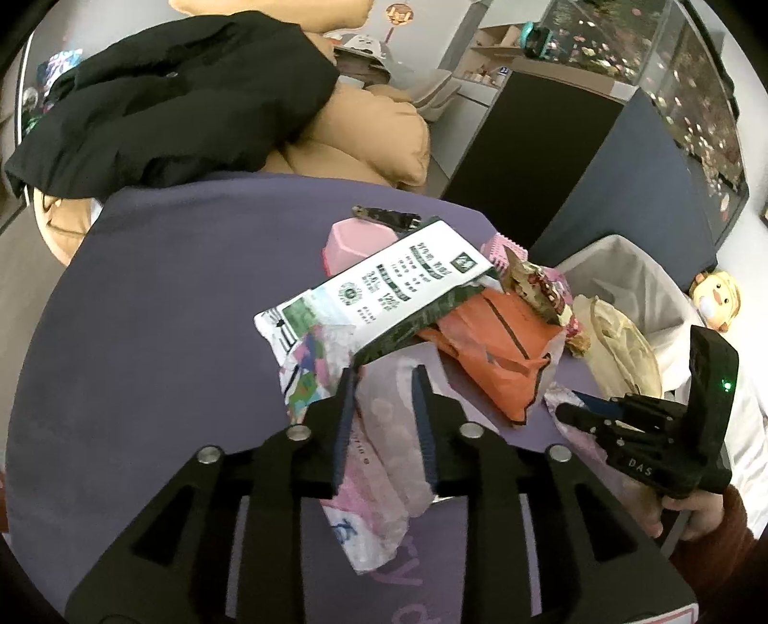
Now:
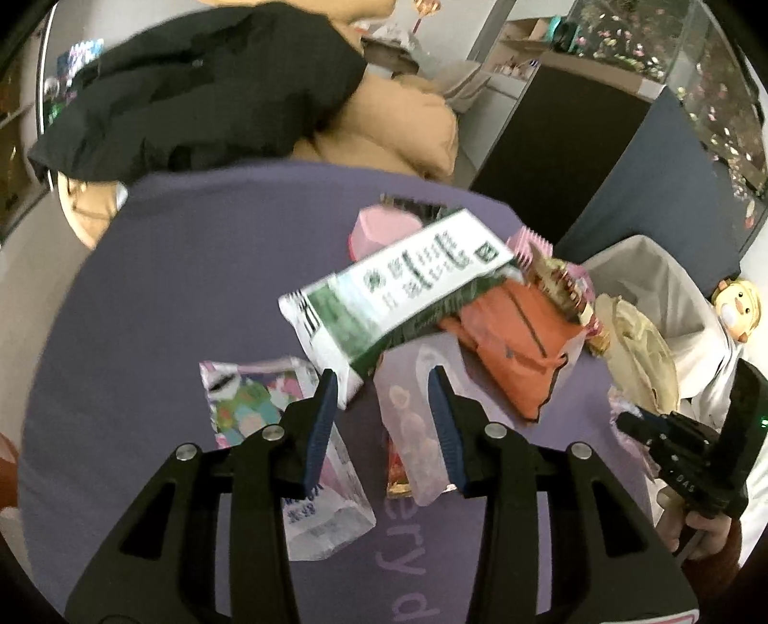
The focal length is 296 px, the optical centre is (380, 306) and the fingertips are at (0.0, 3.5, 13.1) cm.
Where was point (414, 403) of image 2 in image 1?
[398, 415]
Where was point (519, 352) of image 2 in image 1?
[500, 356]
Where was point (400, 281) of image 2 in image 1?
[376, 294]
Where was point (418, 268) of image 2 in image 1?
[394, 280]
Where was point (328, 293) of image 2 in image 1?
[303, 308]
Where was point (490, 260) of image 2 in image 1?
[467, 270]
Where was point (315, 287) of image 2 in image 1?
[290, 303]
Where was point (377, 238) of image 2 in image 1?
[351, 251]
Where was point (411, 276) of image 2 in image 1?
[387, 289]
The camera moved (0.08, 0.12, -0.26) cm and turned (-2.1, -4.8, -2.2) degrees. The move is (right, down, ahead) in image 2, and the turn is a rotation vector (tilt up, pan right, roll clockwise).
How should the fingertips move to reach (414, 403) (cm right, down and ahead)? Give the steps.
Same point in image 1: (398, 415)
Lens distortion: small
Corrected for the turn = (398, 415) rotated by (2.1, 4.8, 2.2) degrees = (419, 405)
Shift in x = 419 - 414 = 5 px, too small to triangulate
Estimated depth ≈ 14.2 cm
Right of the camera ≈ 1.7 cm
Down from the camera ≈ 4.9 cm
From the fingertips = (right, down, depth) - fingertips = (1.7, 4.9, 14.2) - (0.0, 3.5, 13.1) = (1.7, 1.4, 1.1) cm
Between the fingers? maybe
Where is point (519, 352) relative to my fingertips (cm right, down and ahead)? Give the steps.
Same point in image 1: (500, 356)
Lens distortion: small
Corrected for the turn = (500, 356) rotated by (2.1, 4.8, 2.2) degrees = (527, 352)
Shift in x = 527 - 519 = 8 px, too small to triangulate
Estimated depth ≈ 18.8 cm
Right of the camera ≈ 9.6 cm
Down from the camera ≈ 3.2 cm
From the fingertips = (right, down, depth) - fingertips = (9.6, 3.2, 18.8) - (0.0, 3.5, 13.1) = (9.6, -0.3, 5.7) cm
Between the fingers? no
